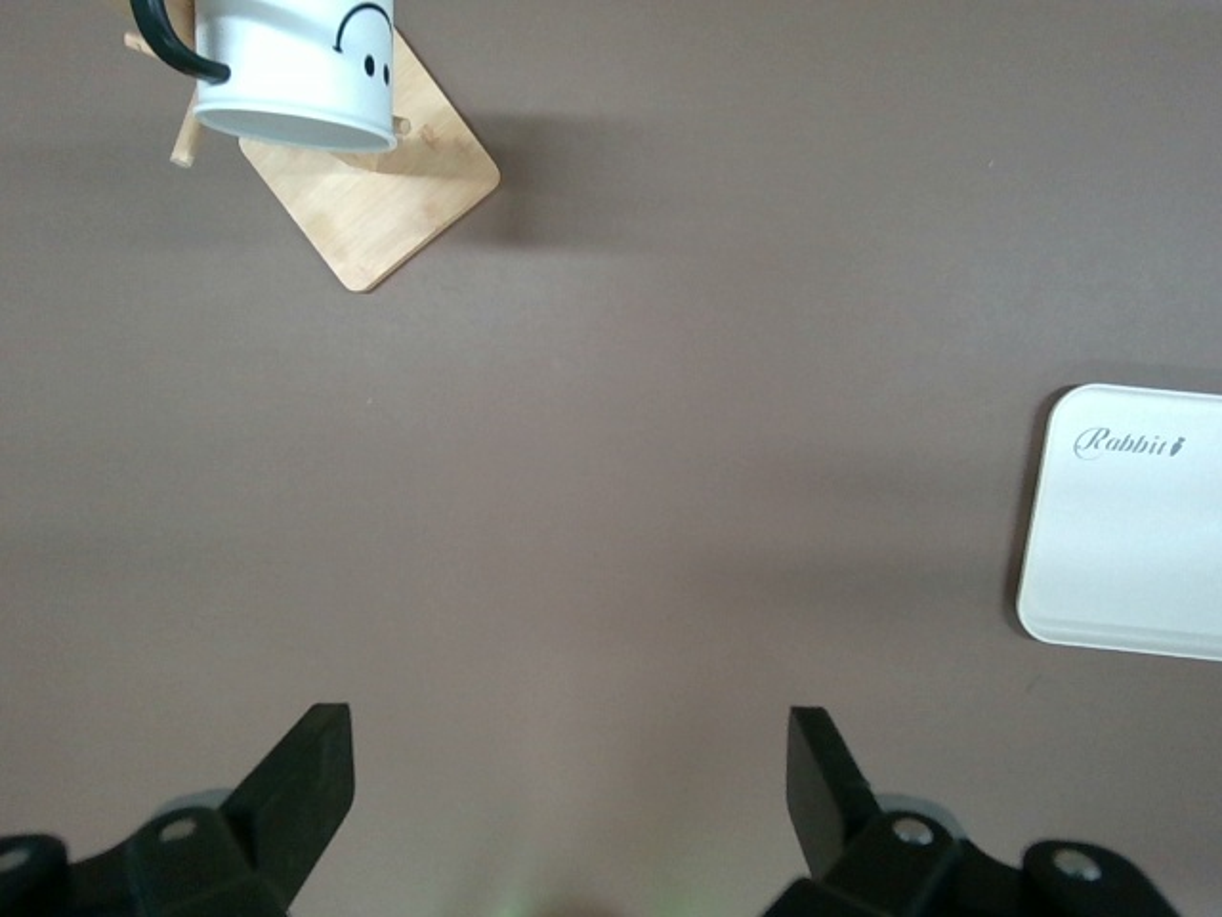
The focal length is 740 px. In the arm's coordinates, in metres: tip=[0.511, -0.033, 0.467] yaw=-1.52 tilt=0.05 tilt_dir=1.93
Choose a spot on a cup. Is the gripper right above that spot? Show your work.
Cup: pixel (291, 71)
Going straight down, the gripper lands at: (634, 481)
Gap right in the picture ≈ -0.139 m
Gap up in the picture ≈ 0.222 m
Picture right, in the arm's axes = (cos(yaw), sin(yaw)) = (cos(-1.52), sin(-1.52)) = (0.051, -0.999)
Picture up, in the arm's axes = (-sin(yaw), cos(yaw)) = (0.999, 0.051)
Move = gap right × picture right + gap up × picture up = -0.139 × (0.051, -0.999) + 0.222 × (0.999, 0.051) = (0.215, 0.150) m
New position = tip + move = (0.511, -0.033) + (0.215, 0.150) = (0.726, 0.117) m
Distance to move = √(0.215² + 0.150²) = 0.262 m
Lined up (within 0.02 m)? 0.262 ≥ 0.02, so no
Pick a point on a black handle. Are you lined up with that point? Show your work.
Black handle: pixel (172, 52)
Going straight down, the gripper lands at: (634, 481)
Gap right in the picture ≈ -0.175 m
Gap up in the picture ≈ 0.220 m
Picture right, in the arm's axes = (cos(yaw), sin(yaw)) = (cos(-1.52), sin(-1.52)) = (0.051, -0.999)
Picture up, in the arm's axes = (-sin(yaw), cos(yaw)) = (0.999, 0.051)
Move = gap right × picture right + gap up × picture up = -0.175 × (0.051, -0.999) + 0.220 × (0.999, 0.051) = (0.211, 0.186) m
New position = tip + move = (0.511, -0.033) + (0.211, 0.186) = (0.722, 0.153) m
Distance to move = √(0.211² + 0.186²) = 0.281 m
Lined up (within 0.02 m)? 0.281 ≥ 0.02, so no
